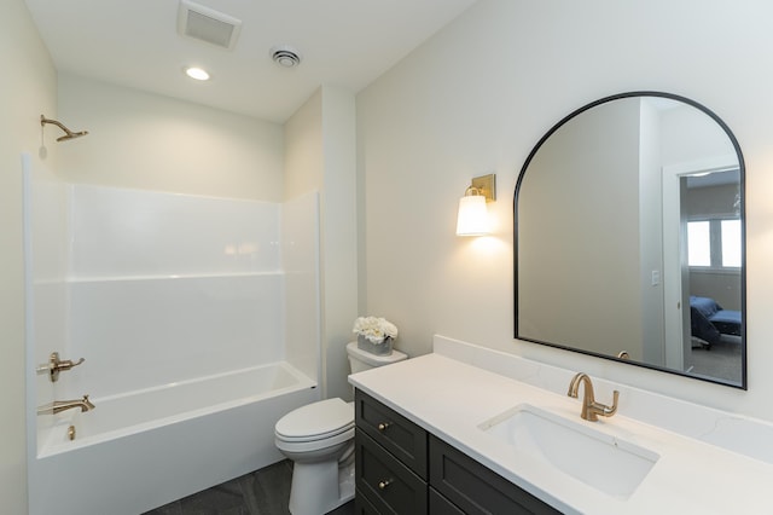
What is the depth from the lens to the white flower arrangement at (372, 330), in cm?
204.1
